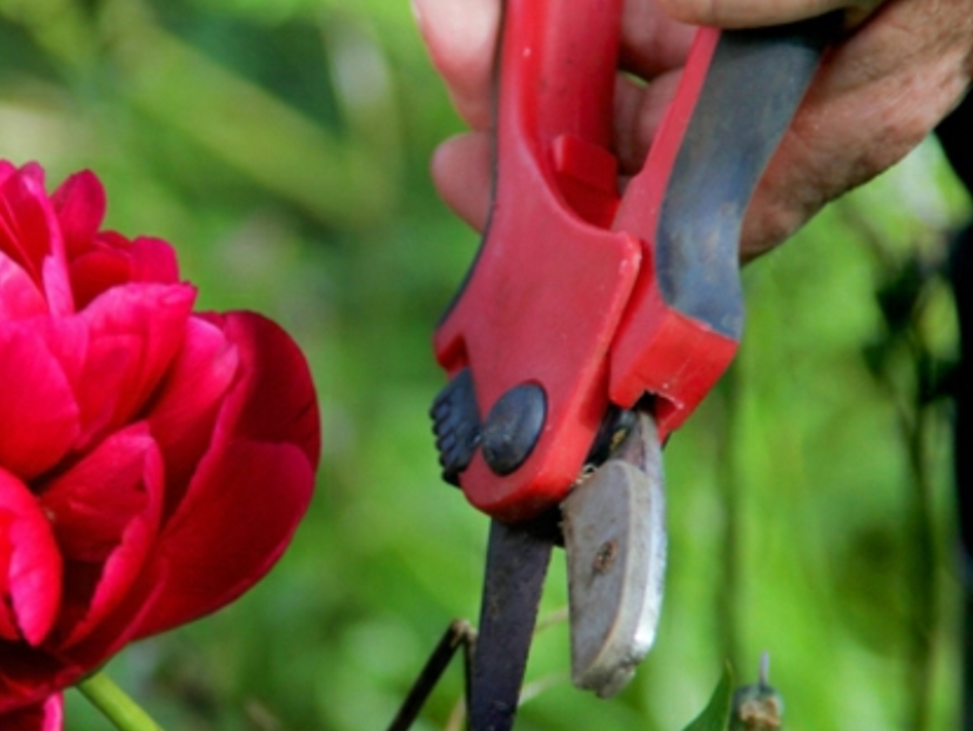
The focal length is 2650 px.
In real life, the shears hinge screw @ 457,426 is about 2 cm long.
